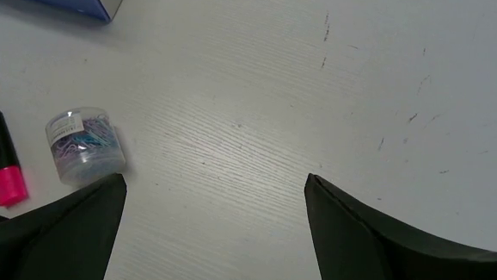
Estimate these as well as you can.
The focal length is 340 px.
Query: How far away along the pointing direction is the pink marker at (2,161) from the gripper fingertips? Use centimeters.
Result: 11.3
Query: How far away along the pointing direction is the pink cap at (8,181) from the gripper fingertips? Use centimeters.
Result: 9.5
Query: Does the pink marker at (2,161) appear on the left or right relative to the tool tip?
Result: left
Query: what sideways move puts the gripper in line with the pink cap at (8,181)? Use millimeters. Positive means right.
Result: -209
